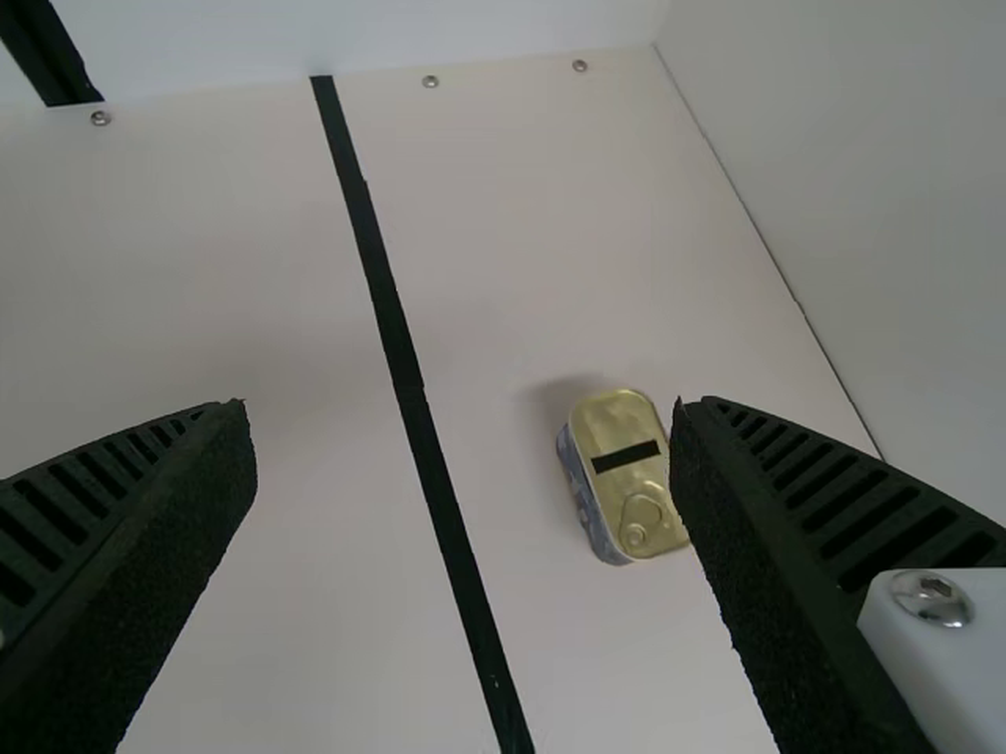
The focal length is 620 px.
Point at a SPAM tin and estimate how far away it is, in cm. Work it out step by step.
Position in the image: (615, 472)
Opposite edges: (595, 395), (651, 558)
Span in the image = sqrt((651 - 595)^2 + (558 - 395)^2) = 172 px
Physical span: about 9.9 cm
Distance from the camera = focal length * physical span / span in the image = 620 * 9.9 / 172 = 35.7 cm
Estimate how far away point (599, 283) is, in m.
0.467
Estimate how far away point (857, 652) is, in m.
0.060
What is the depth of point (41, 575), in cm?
6.9
